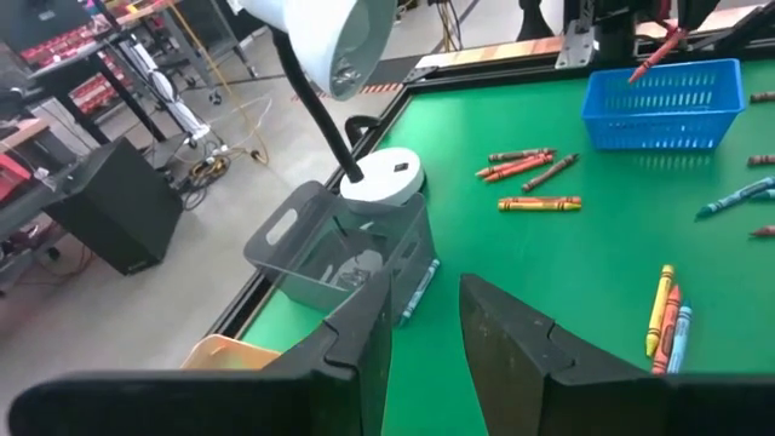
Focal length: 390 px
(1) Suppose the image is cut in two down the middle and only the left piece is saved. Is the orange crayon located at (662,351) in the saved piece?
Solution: no
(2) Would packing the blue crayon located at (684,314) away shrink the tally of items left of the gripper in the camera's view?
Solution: no
